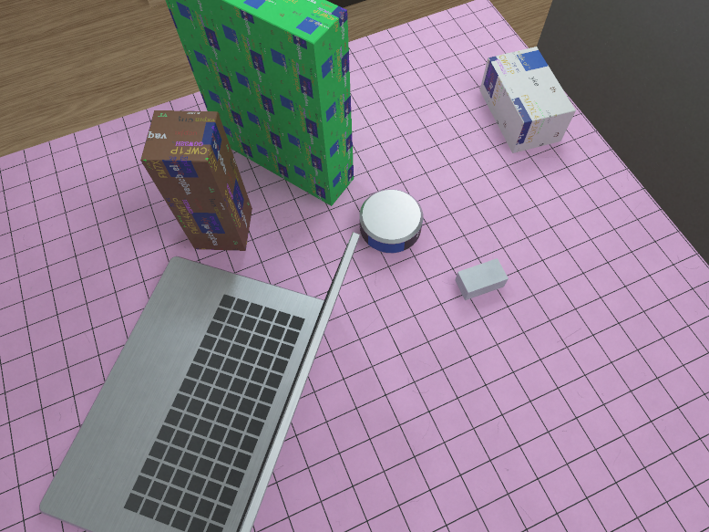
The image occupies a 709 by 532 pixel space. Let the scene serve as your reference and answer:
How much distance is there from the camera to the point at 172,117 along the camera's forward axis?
1.917ft

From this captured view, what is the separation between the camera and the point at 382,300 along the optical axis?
698 millimetres

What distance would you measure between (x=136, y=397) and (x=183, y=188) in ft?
0.83

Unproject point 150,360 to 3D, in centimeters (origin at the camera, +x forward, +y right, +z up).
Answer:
(65.6, -24.8, -11.5)

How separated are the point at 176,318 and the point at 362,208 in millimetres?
278

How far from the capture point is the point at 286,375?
64.5 centimetres

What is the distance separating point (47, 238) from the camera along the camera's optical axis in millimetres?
750

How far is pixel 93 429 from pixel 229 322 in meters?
0.19

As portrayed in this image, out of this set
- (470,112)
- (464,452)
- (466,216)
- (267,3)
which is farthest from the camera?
(470,112)

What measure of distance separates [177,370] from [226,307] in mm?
96

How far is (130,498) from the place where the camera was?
58.8 centimetres

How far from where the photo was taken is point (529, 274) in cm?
71.0

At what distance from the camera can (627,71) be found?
36.93 inches

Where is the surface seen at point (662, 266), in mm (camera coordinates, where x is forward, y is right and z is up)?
(711, 407, 0)

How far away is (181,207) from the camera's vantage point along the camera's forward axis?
640mm

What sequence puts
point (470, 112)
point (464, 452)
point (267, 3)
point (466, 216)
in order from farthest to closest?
1. point (470, 112)
2. point (466, 216)
3. point (464, 452)
4. point (267, 3)

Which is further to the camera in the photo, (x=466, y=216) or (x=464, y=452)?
(x=466, y=216)

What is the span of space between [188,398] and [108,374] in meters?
0.10

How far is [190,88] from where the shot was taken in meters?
1.72

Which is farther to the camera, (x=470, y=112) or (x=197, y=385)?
(x=470, y=112)

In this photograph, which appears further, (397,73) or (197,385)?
(397,73)

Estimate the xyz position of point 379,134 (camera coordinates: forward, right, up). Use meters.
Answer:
(0.818, 0.038, 0.199)

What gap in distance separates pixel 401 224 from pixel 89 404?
1.449 feet
